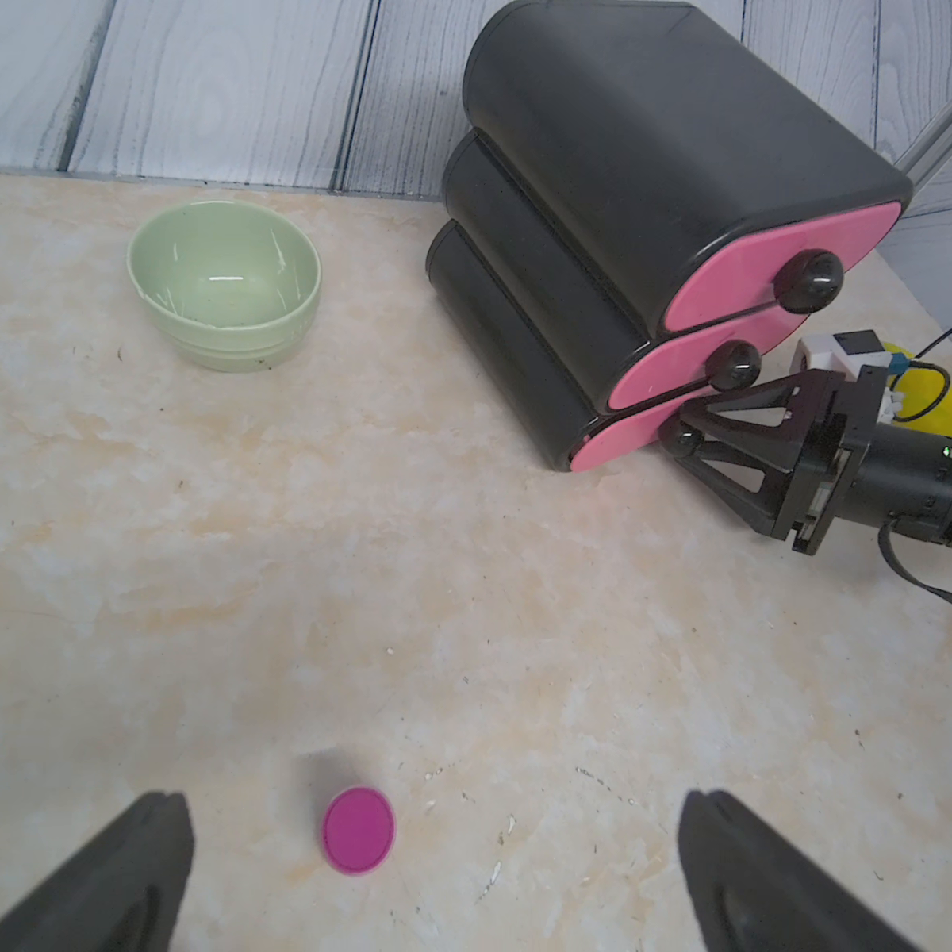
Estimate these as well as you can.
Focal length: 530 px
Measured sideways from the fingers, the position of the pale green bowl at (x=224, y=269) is 13.0 centimeters left.
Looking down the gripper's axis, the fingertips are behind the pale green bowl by 32.5 centimeters.
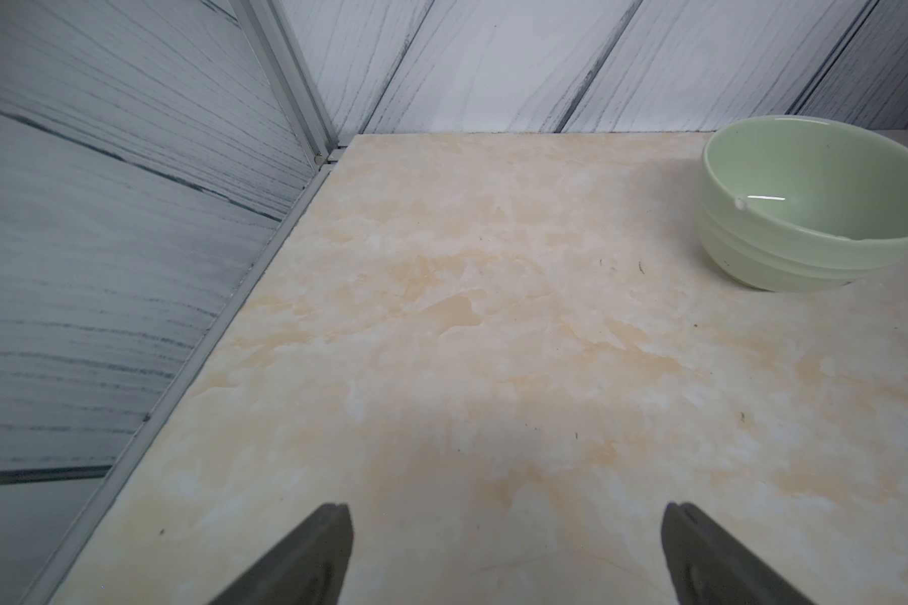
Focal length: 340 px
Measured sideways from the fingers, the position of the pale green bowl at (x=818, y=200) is 21.0 centimeters right.
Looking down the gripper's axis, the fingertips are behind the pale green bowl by 16.5 centimeters.
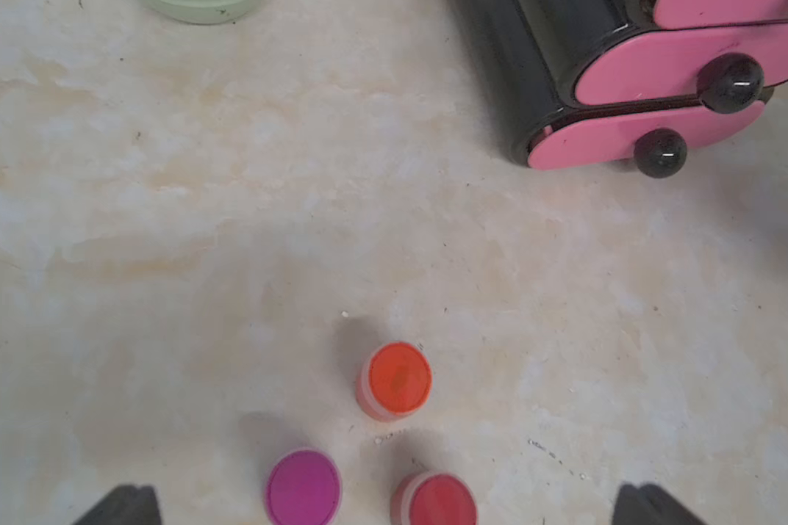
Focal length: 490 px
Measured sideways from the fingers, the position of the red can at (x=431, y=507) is 2.6 centimeters right.
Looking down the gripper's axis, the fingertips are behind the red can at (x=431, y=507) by 7.2 centimeters.
